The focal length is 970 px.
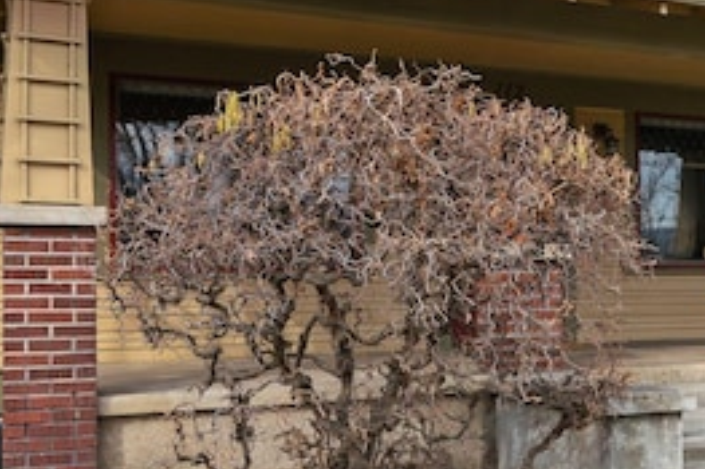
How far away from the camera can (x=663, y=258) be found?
361 inches

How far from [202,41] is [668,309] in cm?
486

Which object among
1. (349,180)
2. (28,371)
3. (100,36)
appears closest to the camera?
(349,180)

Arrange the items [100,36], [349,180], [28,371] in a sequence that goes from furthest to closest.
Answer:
1. [100,36]
2. [28,371]
3. [349,180]

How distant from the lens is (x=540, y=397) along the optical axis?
15.1ft

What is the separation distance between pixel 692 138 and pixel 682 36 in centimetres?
265

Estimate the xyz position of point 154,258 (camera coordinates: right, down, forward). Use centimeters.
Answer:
(-80, 10, 431)

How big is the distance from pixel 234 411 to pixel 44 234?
1492mm

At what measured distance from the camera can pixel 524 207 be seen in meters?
4.03

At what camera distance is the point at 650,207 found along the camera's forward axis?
9.30 m

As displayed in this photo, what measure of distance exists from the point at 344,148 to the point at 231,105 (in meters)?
0.64

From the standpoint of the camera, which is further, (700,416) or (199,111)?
(199,111)

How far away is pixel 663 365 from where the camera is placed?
248 inches

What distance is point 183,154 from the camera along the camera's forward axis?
4.80m

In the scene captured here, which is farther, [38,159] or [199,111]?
[199,111]

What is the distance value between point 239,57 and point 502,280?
4.50 m

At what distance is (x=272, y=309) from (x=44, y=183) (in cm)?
181

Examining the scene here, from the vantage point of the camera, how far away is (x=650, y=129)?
920cm

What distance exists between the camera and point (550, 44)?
6.90 meters

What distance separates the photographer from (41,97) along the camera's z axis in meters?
5.62

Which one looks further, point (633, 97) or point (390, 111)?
point (633, 97)

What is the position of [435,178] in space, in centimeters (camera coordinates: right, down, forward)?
(35, -23, 407)

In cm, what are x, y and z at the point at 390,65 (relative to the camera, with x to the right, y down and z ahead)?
(34, -142, 835)
